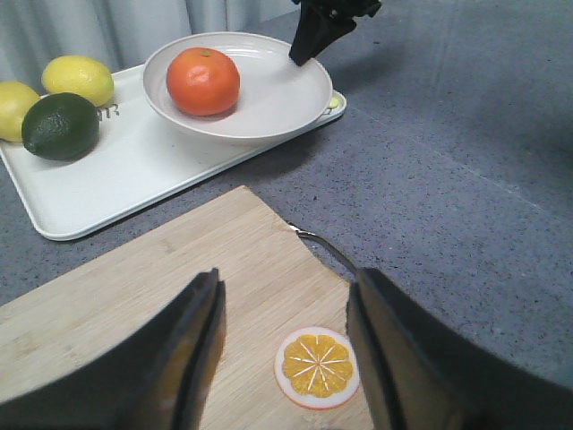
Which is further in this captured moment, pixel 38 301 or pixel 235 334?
pixel 38 301

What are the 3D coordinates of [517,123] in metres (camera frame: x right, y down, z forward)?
(0.280, -0.087, 0.537)

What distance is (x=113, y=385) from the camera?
0.067 metres

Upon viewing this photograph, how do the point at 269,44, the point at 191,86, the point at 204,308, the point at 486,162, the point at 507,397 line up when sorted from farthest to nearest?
the point at 269,44
the point at 486,162
the point at 191,86
the point at 204,308
the point at 507,397

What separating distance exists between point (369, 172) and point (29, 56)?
48.9 cm

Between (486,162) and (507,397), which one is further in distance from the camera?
(486,162)

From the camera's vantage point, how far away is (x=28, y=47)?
23.86 inches

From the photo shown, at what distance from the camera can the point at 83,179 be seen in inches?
18.29

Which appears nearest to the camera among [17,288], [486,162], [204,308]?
[204,308]

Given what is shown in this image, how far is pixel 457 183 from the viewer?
0.458 metres

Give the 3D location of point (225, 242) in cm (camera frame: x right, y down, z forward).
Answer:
(-5.4, 4.1, 38.3)

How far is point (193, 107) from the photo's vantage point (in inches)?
17.55

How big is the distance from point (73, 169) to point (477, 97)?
502 mm

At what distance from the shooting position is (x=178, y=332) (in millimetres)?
84

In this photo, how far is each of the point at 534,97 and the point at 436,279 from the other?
1.149ft

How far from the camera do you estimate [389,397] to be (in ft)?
0.294

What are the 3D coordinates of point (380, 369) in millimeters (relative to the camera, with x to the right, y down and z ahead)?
(20, 37, 95)

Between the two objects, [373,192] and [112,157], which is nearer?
[373,192]

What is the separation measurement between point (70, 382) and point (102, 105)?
0.557 metres

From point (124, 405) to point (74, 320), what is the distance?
0.308 m

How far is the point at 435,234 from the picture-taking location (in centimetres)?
40.8

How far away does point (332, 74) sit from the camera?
2.085 feet

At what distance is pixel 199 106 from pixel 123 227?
14.1 cm
